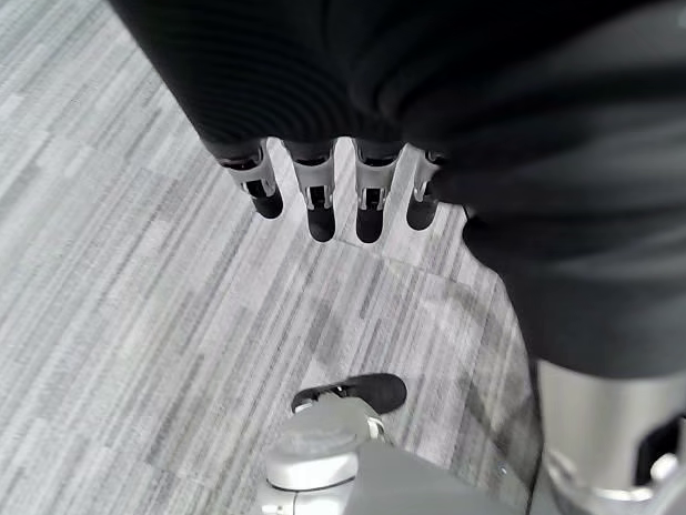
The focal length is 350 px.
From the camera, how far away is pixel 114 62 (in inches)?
28.84

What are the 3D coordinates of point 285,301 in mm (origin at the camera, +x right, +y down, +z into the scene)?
(-96, 75, 587)

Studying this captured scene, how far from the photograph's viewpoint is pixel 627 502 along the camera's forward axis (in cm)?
9.2

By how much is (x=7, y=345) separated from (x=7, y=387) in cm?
6.4

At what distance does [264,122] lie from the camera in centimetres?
9.3

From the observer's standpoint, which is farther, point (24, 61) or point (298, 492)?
point (24, 61)

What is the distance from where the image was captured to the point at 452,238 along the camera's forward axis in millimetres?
638

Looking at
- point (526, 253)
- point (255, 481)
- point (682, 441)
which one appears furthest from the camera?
point (255, 481)

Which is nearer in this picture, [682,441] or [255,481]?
[682,441]

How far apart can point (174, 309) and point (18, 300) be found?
24.5cm

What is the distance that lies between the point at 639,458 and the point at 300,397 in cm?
49.2

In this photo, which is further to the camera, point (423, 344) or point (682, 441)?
point (423, 344)

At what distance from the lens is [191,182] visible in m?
0.655

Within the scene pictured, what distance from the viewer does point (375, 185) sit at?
161mm

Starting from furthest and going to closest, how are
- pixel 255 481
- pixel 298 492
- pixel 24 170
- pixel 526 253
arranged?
pixel 24 170, pixel 255 481, pixel 298 492, pixel 526 253

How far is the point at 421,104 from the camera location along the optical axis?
0.208ft

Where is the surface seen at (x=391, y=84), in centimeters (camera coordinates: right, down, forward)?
(0.9, -3.1, 6.4)

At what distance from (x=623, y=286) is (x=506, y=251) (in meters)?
0.020

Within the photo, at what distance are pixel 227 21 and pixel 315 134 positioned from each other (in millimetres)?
37

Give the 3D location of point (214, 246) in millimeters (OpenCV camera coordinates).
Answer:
(-222, -18, 612)

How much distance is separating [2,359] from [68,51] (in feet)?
1.985

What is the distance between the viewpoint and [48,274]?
578 millimetres

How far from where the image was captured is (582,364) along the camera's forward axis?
73mm
